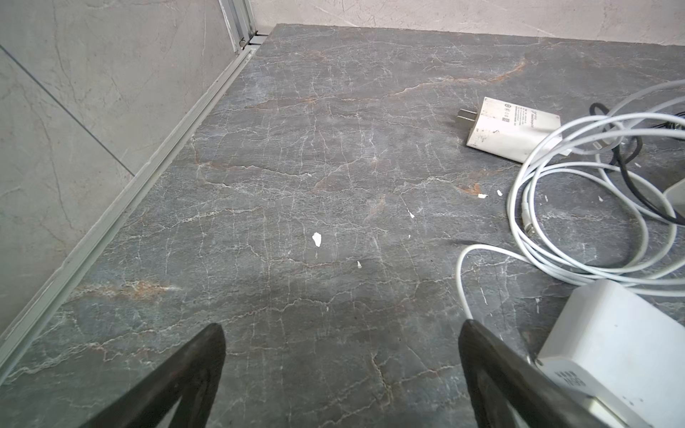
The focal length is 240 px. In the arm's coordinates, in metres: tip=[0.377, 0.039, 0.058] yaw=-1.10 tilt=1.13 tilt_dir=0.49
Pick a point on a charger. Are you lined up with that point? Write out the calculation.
Charger: at (510, 127)
Where the gripper would land if lowered straight down: (343, 358)
Gap right in the picture: about 0.132 m
Gap up in the picture: about 0.138 m
Picture right, in the arm's axes = (cos(yaw), sin(yaw)) = (cos(-1.10), sin(-1.10)) = (0.454, -0.891)
Picture up, in the arm's axes = (-sin(yaw), cos(yaw)) = (0.891, 0.454)
Move = gap right * picture right + gap up * picture up = 0.132 * (0.454, -0.891) + 0.138 * (0.891, 0.454) = (0.183, -0.055) m
Goal = tip + move = (0.377, 0.039) + (0.183, -0.055) = (0.560, -0.016) m
Length of the move = sqrt(0.183^2 + (-0.055)^2) = 0.191 m
Lined up (within 0.02 m)? 0.191 >= 0.02, so no
